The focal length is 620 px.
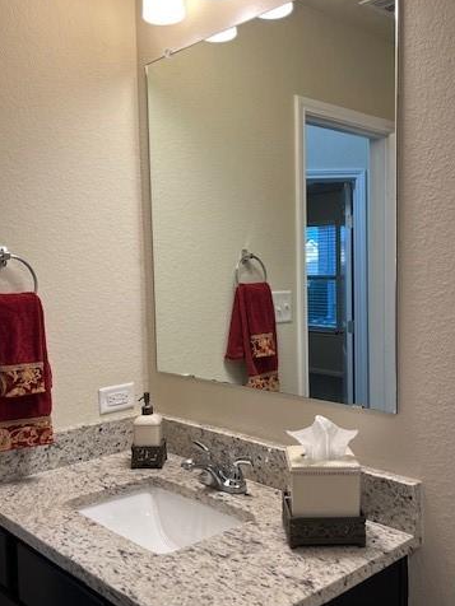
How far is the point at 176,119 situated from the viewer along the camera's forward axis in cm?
169

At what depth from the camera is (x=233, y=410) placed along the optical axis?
1.57 m

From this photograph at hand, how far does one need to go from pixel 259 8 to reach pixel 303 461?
103 cm

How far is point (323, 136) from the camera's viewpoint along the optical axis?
133cm

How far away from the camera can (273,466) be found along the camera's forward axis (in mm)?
1423

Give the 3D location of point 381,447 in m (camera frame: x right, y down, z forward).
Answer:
(0.31, 0.29, 1.24)

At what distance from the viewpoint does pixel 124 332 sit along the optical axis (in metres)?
1.76

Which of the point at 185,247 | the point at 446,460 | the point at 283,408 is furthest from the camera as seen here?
the point at 185,247

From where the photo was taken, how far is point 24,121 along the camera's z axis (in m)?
1.54

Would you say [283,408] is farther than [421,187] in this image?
Yes

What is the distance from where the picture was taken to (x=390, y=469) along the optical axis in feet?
4.03

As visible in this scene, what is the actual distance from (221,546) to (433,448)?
0.44 metres

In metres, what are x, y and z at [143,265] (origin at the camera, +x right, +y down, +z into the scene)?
(-0.25, -0.11, 1.80)

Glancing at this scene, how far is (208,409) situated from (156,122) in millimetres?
806

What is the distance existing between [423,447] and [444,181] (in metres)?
0.50

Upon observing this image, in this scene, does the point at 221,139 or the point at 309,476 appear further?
the point at 221,139

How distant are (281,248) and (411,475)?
0.57 metres

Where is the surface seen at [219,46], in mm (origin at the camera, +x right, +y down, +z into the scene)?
(-19, -645, 1560)

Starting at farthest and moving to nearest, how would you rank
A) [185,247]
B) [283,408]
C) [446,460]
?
[185,247] > [283,408] > [446,460]

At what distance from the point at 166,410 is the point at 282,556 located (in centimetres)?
74

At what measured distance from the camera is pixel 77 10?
1.63 meters

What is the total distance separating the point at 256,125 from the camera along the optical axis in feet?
4.90

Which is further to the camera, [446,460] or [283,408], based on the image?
[283,408]
